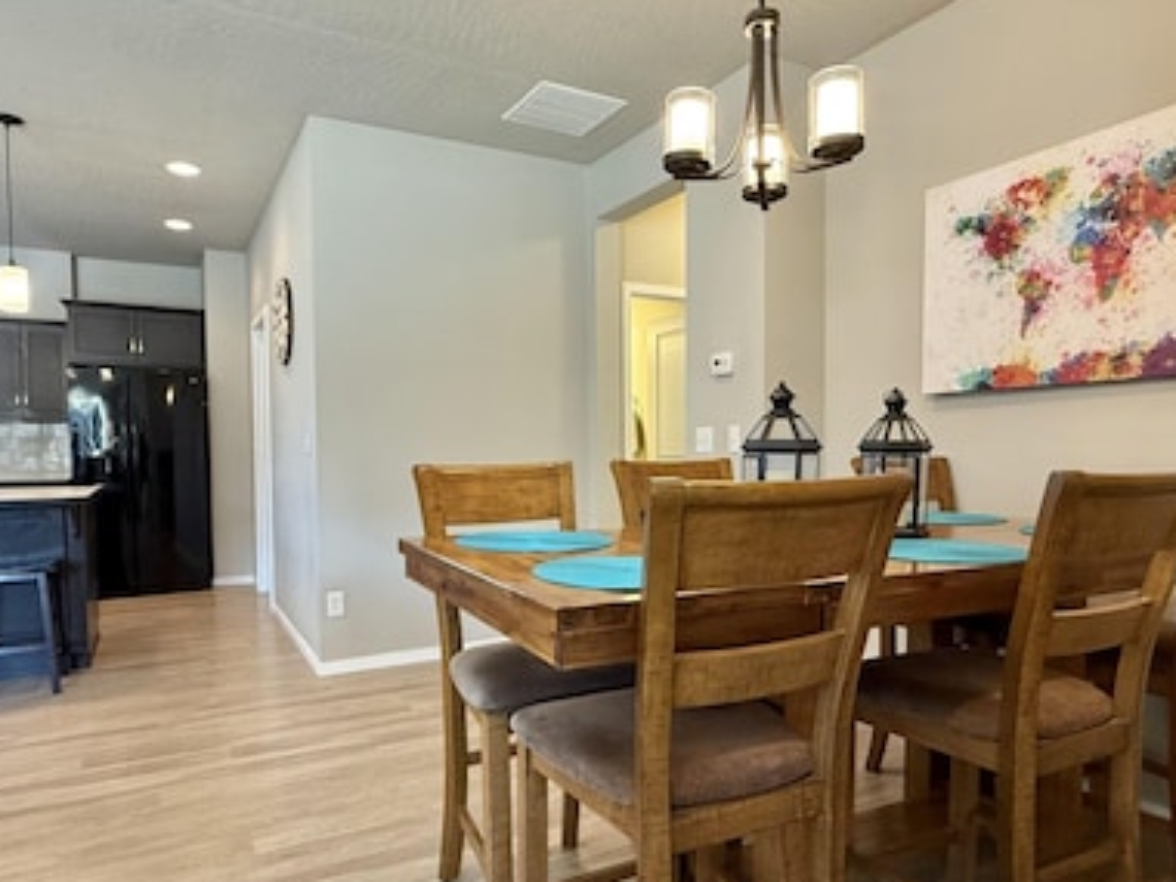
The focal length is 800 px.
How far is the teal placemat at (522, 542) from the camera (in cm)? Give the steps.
Endpoints: (452, 540), (611, 540)
Physical span ≈ 36.2 cm
Span in the image = 611 - 452 = 159 px
Depth = focal length × physical span / span in the image = 800 × 36.2 / 159 = 182.1 cm
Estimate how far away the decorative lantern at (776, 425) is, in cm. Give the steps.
Endpoints: (791, 388), (791, 478)
Physical span ≈ 20.1 cm
Span in the image = 478 - 388 = 90 px
Depth = focal length × physical span / span in the image = 800 × 20.1 / 90 = 178.7 cm
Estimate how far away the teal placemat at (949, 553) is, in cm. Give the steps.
Endpoints: (889, 548), (1025, 557)
Physical span ≈ 27.8 cm
Span in the image = √((1025 - 889)² + (557 - 548)²) = 136 px
Depth = focal length × physical span / span in the image = 800 × 27.8 / 136 = 163.5 cm
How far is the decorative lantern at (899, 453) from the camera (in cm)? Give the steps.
Endpoints: (893, 387), (918, 535)
Physical span ≈ 36.0 cm
Span in the image = √((918 - 893)² + (535 - 387)²) = 150 px
Depth = focal length × physical span / span in the image = 800 × 36.0 / 150 = 192.0 cm
